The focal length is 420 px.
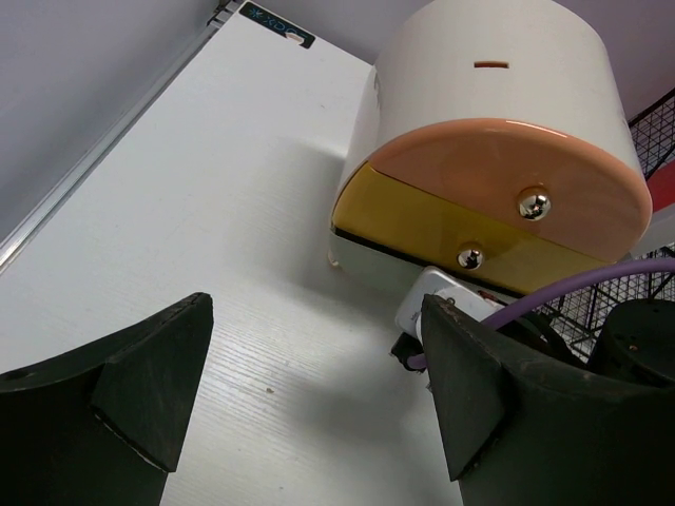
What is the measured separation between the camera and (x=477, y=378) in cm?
9.1

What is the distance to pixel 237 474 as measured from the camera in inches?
13.40

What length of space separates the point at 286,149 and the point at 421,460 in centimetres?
37.0

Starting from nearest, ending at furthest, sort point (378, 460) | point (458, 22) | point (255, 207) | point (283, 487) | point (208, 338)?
point (208, 338) → point (458, 22) → point (283, 487) → point (378, 460) → point (255, 207)

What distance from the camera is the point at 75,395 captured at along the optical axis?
0.235 ft

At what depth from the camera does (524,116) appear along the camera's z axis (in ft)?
0.809

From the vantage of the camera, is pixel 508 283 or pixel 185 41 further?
pixel 185 41

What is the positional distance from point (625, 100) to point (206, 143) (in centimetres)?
55.0

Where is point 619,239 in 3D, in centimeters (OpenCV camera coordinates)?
(21.2, -1.3, 29.9)

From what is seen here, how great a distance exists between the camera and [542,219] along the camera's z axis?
29.4 cm

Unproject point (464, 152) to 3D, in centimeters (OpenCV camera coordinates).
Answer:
(8.6, -6.6, 26.2)

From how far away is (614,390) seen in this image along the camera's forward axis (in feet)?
0.203

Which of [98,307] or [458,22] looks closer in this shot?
[458,22]

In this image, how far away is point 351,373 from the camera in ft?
1.335

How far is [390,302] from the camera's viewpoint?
0.455 metres

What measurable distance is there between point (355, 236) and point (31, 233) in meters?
0.298

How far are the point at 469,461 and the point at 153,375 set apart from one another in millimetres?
79

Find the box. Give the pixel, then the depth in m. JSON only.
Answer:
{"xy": [496, 95], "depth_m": 0.258}
